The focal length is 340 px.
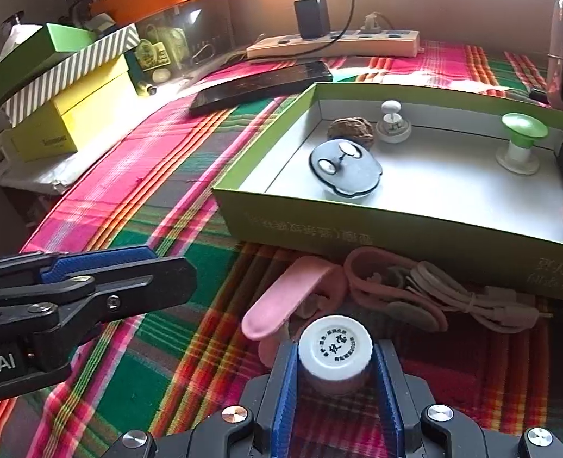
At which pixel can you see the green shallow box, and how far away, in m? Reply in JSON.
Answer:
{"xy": [444, 233], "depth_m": 0.118}

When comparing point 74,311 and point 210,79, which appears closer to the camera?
point 74,311

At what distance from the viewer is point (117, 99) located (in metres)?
0.46

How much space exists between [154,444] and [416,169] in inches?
7.75

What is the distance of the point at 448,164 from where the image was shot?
19.5 centimetres

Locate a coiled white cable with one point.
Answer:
(471, 304)

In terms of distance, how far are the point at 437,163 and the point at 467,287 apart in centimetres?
10.2

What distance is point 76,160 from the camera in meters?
0.39

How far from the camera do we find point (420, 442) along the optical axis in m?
0.06

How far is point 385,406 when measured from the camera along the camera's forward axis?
0.08m

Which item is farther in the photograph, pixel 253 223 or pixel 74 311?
pixel 253 223

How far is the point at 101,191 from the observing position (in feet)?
0.95

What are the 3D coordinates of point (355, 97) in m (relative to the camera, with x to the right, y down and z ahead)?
(0.054, -0.104, 0.242)

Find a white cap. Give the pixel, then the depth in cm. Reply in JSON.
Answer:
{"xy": [335, 350], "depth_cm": 10.9}

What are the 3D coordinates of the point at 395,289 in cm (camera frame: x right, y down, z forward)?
(4.4, 2.3, 12.3)

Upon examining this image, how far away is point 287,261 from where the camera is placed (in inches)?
6.66

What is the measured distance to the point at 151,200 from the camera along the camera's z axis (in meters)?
0.25

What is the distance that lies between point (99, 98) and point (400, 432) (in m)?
0.54

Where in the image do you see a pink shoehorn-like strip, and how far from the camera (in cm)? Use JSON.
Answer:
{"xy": [281, 304], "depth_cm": 12.6}

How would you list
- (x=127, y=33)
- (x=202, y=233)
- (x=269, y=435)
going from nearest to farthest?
(x=269, y=435) → (x=202, y=233) → (x=127, y=33)

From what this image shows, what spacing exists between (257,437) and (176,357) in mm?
86
